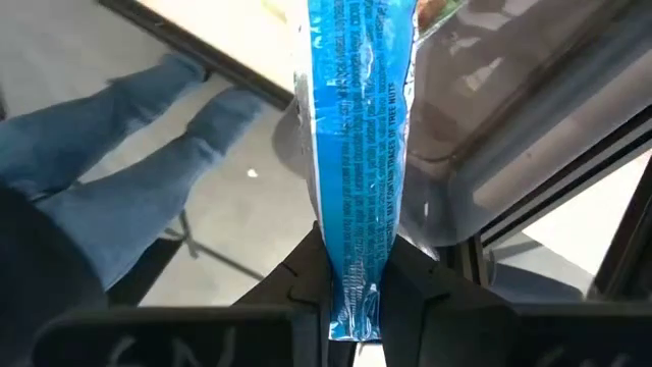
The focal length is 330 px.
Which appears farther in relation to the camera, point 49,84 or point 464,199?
point 49,84

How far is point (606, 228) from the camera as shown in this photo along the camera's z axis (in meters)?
0.27

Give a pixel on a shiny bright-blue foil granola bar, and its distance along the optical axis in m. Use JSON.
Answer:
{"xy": [350, 133], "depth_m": 0.066}

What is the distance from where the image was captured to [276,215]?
4.860 ft

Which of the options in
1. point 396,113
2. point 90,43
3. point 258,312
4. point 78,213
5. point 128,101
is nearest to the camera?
point 258,312

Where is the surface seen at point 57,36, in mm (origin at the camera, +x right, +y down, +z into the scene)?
(-1058, -572, 1303)

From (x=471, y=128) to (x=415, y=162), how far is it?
0.05 m

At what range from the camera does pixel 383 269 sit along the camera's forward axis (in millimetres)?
80

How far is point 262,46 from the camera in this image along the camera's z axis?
0.820ft

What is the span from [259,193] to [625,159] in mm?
1299

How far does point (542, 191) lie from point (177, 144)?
760mm

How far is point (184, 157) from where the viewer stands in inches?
30.31

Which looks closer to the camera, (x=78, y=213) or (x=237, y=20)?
(x=237, y=20)

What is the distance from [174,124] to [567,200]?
1.24m

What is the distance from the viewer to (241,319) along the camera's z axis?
0.04 metres

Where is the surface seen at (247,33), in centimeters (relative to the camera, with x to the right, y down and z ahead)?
(-5.7, -11.0, 24.6)

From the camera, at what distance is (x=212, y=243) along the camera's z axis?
1.73m

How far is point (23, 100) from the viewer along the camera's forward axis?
1.59 meters
